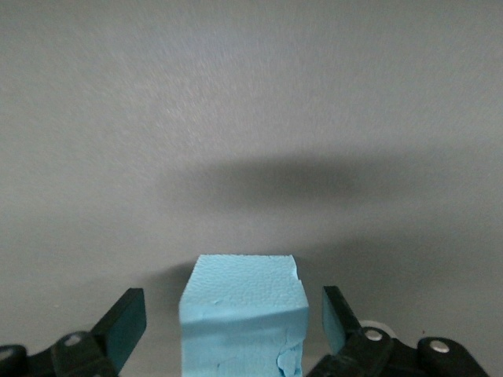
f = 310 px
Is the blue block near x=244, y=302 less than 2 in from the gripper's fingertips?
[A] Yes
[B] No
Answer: [A]
